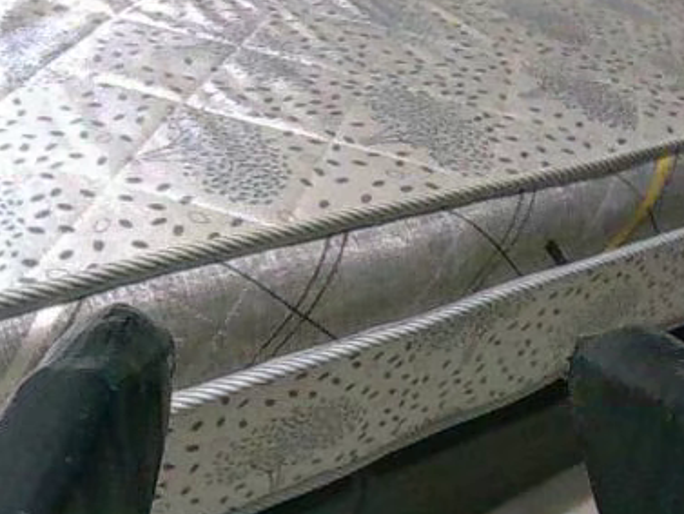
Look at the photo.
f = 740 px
**Quick one: depth of the spot at pixel (594, 222)?
a: 0.264 meters
b: 0.506 meters**
b

**The spot at pixel (371, 118) to the spot at pixel (329, 462), how far?
a: 0.840 meters
b: 0.231 meters
c: 0.355 meters
d: 0.546 meters**
b

**How much deeper does the spot at pixel (371, 118) sit in the image than the spot at pixel (106, 398)?
a: 0.897 meters
b: 1.896 meters
c: 0.425 meters
d: 0.201 meters**
c

